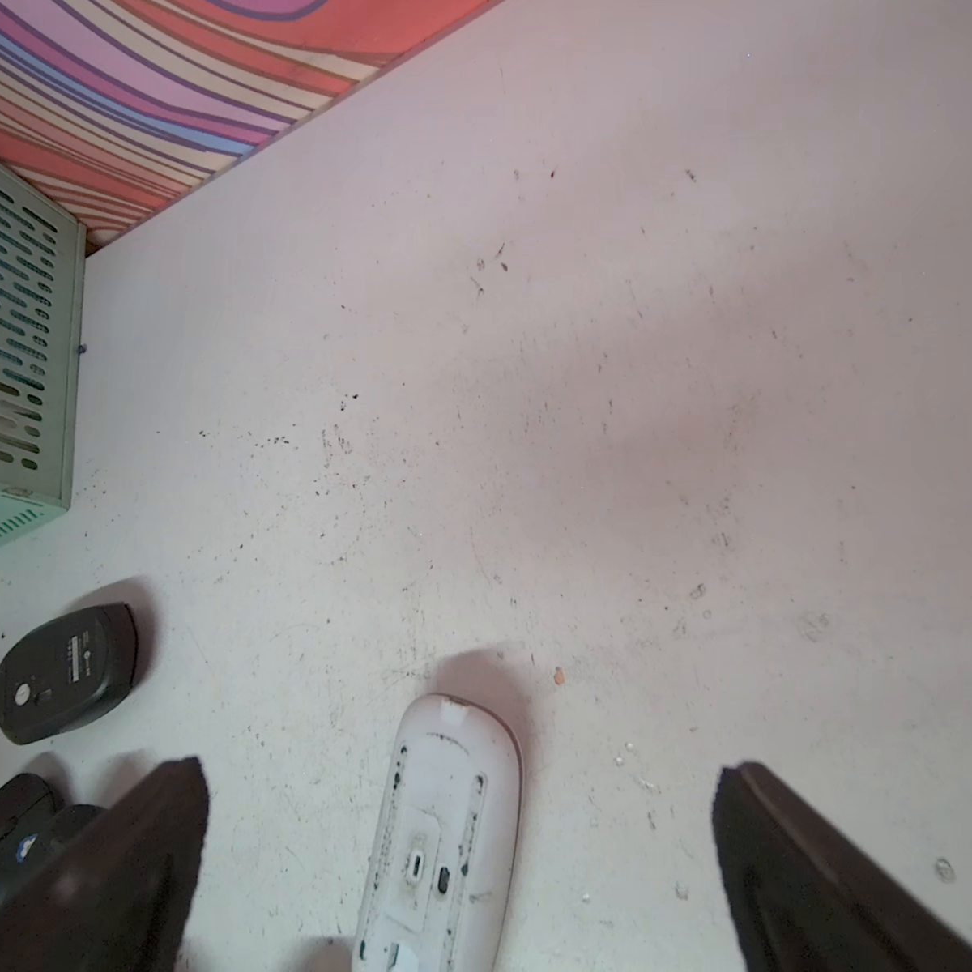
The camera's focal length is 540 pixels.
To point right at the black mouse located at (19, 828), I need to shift 9.8 in to the left and 8.0 in down.
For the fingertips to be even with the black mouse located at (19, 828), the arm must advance 4.9 in.
